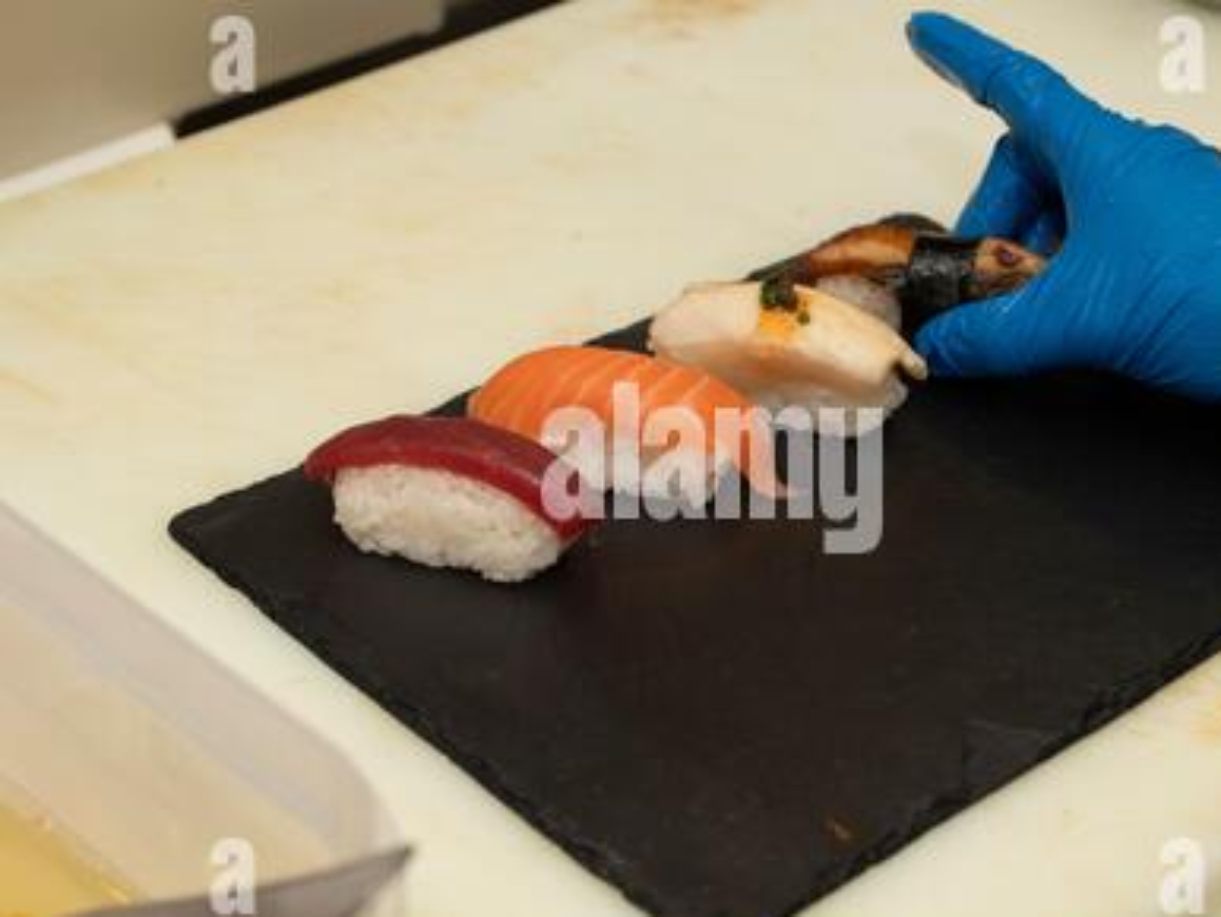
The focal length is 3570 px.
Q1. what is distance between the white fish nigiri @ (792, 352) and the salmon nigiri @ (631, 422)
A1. 1.9 inches

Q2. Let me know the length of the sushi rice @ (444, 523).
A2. 2.1 inches

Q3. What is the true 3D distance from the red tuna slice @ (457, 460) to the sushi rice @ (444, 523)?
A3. 0.6 inches

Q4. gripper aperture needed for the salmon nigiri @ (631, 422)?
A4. 1.2 inches

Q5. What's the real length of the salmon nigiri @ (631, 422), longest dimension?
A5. 2.7 inches

